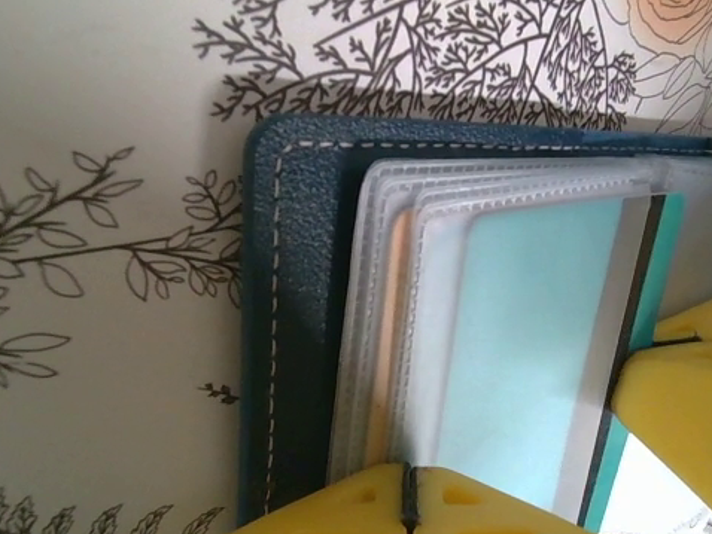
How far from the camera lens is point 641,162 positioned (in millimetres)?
100

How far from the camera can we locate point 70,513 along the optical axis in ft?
0.246

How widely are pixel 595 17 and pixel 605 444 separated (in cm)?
8.7

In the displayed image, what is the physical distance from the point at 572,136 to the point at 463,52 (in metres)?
0.026

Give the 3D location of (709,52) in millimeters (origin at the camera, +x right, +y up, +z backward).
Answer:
(73, 44, -115)

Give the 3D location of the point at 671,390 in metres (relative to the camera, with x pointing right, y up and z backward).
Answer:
(0.060, -0.024, -0.106)

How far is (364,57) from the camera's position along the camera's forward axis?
76 millimetres

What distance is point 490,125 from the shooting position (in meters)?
0.087

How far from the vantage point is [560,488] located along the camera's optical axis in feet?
0.393

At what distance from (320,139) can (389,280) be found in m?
0.020

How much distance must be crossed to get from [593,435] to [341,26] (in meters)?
0.096

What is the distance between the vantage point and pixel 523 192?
0.084 m

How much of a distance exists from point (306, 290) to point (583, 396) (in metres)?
0.067

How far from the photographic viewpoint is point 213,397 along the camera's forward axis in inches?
3.17

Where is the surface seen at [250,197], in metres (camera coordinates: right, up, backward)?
(-0.012, 0.008, -0.070)

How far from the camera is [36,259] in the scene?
0.064 metres

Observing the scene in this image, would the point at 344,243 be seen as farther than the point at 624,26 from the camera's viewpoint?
No

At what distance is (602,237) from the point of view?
0.320ft

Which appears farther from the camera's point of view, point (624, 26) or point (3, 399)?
point (624, 26)

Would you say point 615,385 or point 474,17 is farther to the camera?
point 615,385
